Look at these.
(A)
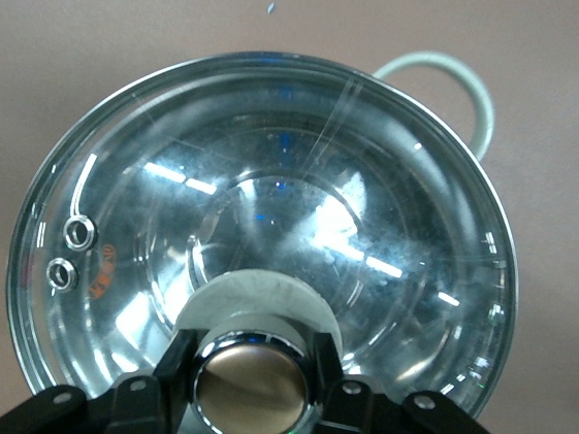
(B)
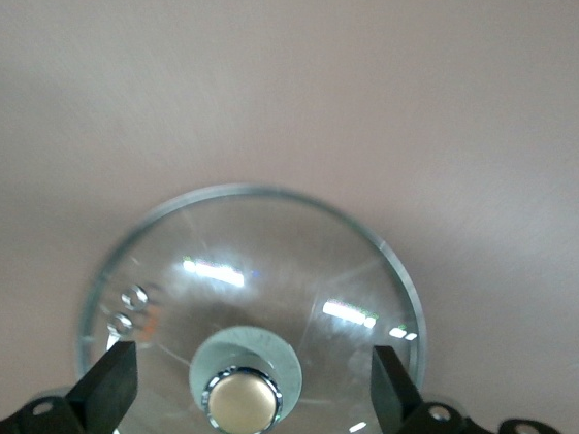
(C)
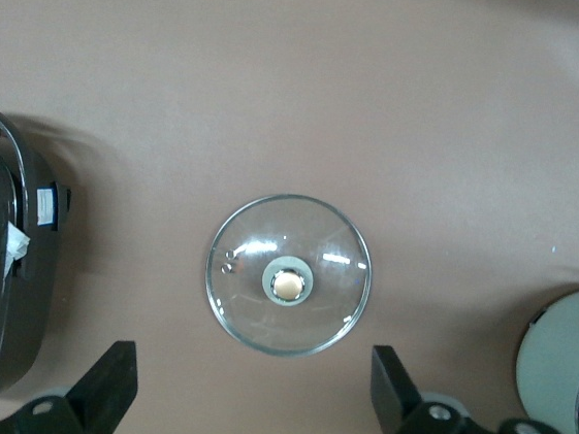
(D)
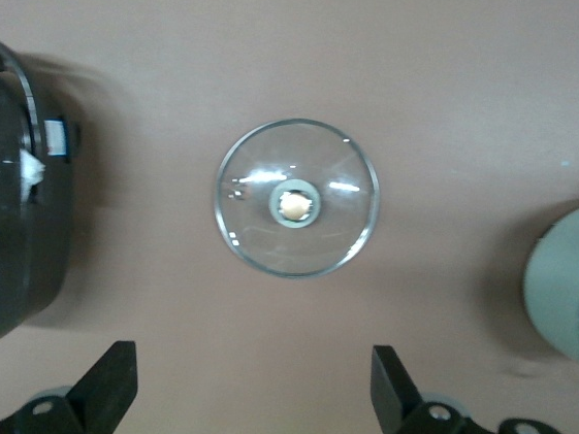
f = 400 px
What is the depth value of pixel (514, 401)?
64.5 cm.

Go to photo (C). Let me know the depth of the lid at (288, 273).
52.7 cm.

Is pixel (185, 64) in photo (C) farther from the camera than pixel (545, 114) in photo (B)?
Yes.

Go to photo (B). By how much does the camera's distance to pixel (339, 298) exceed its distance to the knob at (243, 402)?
5.8 cm.

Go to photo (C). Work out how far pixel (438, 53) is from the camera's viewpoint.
57.8 cm.

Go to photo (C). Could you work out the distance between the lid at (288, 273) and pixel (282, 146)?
18.2 cm.

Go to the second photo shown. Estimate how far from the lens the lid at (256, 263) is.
27.4 cm.

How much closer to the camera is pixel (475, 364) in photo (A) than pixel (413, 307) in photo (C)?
39.0 cm.

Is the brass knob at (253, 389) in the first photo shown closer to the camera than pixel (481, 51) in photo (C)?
Yes.

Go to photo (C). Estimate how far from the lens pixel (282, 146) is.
57.6 cm.

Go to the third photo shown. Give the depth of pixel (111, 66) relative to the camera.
55.9 cm.

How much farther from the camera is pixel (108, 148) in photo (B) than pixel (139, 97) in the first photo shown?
8.5 cm.

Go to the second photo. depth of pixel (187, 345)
27.8 cm.

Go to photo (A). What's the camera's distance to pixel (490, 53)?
30.3 cm.

